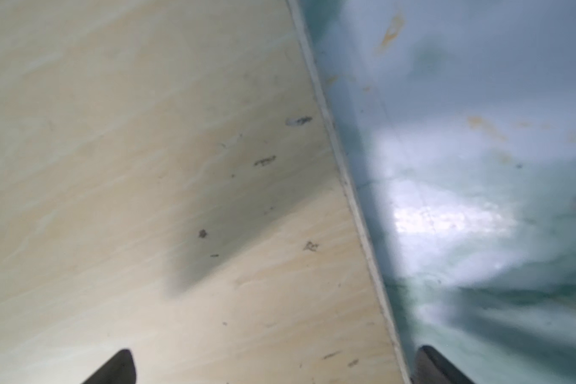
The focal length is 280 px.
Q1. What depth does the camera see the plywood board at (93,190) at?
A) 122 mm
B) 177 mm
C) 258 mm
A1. A) 122 mm

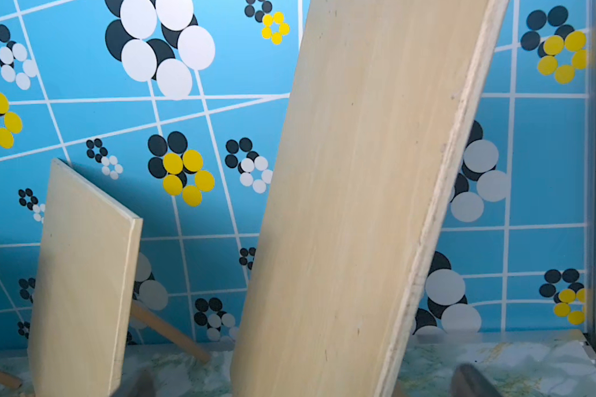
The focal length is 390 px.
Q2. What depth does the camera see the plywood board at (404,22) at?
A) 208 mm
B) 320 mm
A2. A) 208 mm

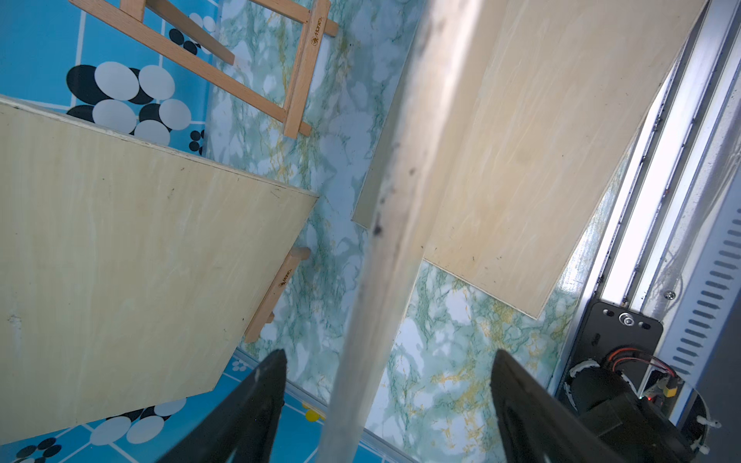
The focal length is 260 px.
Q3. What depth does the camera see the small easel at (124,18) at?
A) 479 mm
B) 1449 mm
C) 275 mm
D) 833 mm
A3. C) 275 mm

